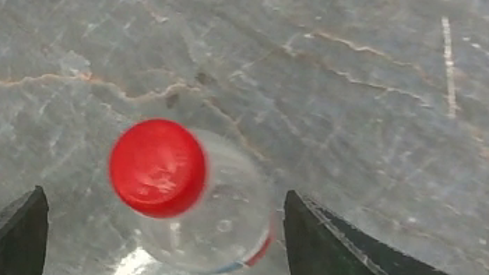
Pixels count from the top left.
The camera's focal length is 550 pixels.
**Question:** need width of the red cap
(in centimetres) Round it.
**Answer:** About 3 centimeters.

**Question:** Estimate the camera's range to the red cap. (in centimetres) Round it.
**Answer:** About 18 centimeters.

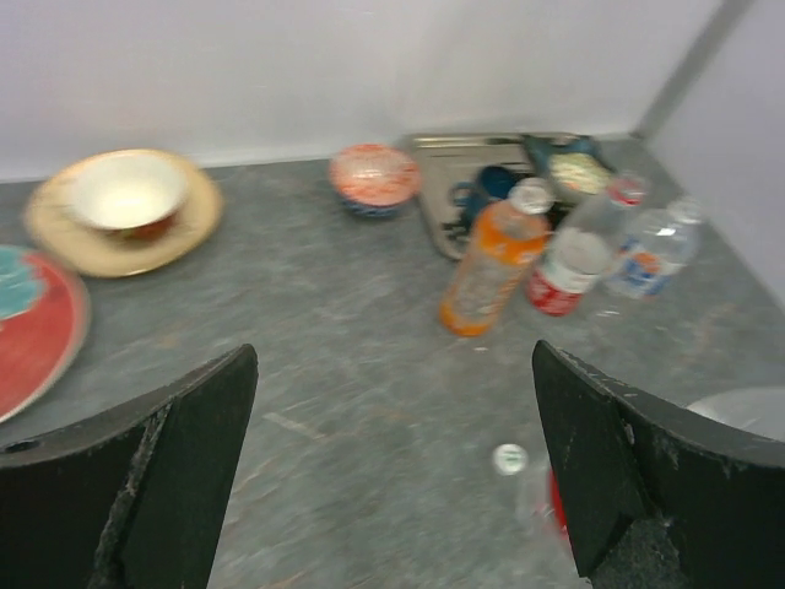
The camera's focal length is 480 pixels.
**Question:** need width of the bottle at pixel [510, 230]
(in centimetres) Round it.
**Answer:** About 6 centimeters.

**Question:** Estimate the camera's range to the bottle at pixel [510, 230]. (in centimetres) Round it.
**Answer:** About 44 centimeters.

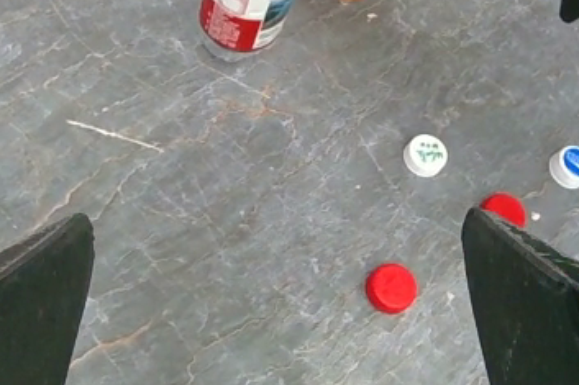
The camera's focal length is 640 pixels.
**Question:** need width of the white cap at pixel [427, 153]
(in centimetres) Round it.
**Answer:** About 3 centimeters.

**Question:** Estimate the camera's range to the white cap at pixel [427, 153]. (in centimetres) Round it.
**Answer:** About 47 centimeters.

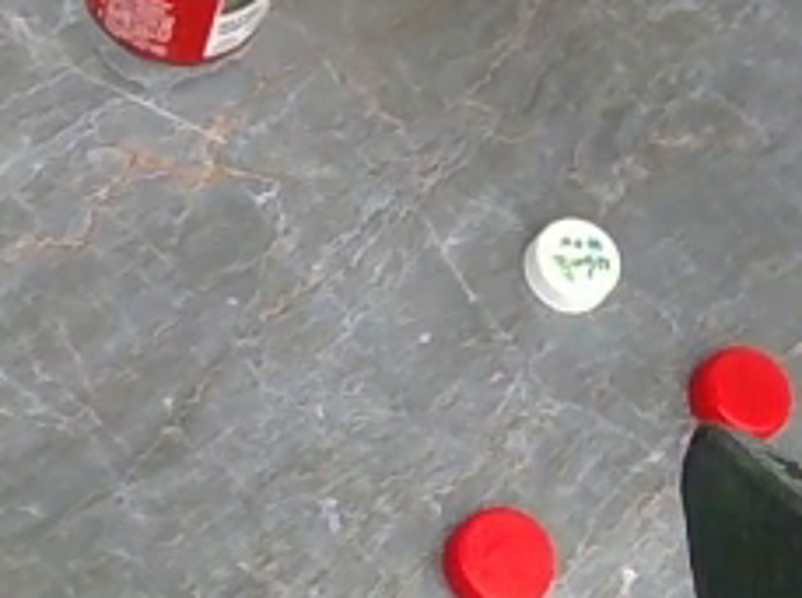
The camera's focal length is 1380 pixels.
**Question:** Estimate the camera's range to the red cap at pixel [499, 554]. (in centimetres) Round it.
**Answer:** About 40 centimeters.

